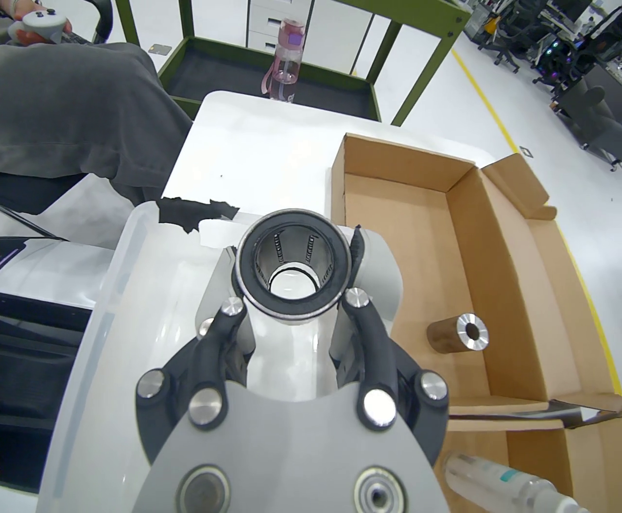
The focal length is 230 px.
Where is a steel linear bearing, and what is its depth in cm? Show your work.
Location: (291, 308)
Opposite edges: (264, 313), (321, 215)
Size in pixels = sqrt((321 - 264)**2 + (313 - 215)**2) = 113 px
True size ~ 5.2 cm
Depth = focal length * true size / size in pixels = 230 * 5.2 / 113 = 10.6 cm
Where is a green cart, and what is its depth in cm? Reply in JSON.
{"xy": [324, 76], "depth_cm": 80.3}
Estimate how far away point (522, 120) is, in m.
2.056
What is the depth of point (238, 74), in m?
0.746
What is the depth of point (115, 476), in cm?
17.9
